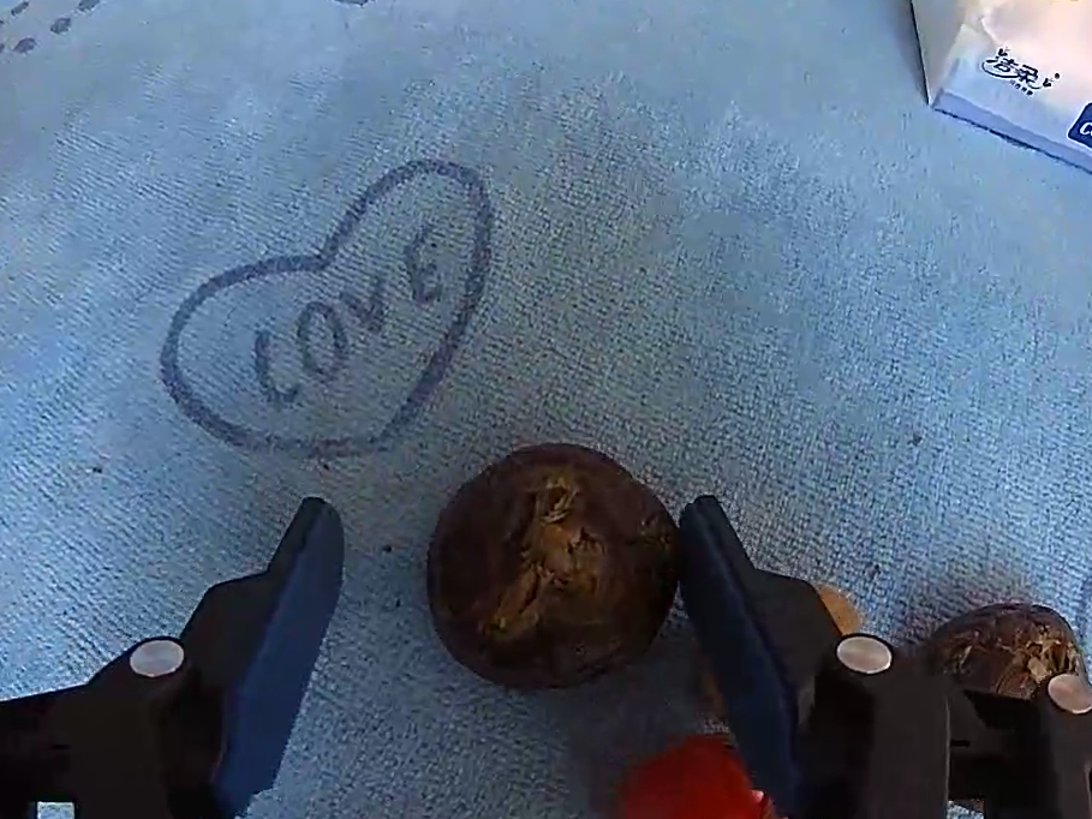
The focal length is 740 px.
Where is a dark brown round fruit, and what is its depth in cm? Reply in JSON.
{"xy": [555, 559], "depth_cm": 10.4}
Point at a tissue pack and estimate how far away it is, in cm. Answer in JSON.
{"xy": [1068, 39], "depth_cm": 15.4}
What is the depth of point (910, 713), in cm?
6.2
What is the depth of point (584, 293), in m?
0.15
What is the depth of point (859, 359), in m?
0.14
